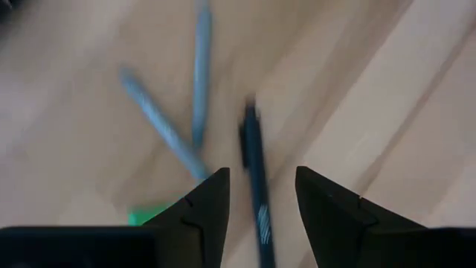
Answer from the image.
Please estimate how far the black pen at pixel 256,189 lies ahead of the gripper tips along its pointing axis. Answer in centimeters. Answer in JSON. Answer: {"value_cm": 2.3}
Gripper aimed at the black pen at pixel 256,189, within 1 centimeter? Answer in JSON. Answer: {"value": false}
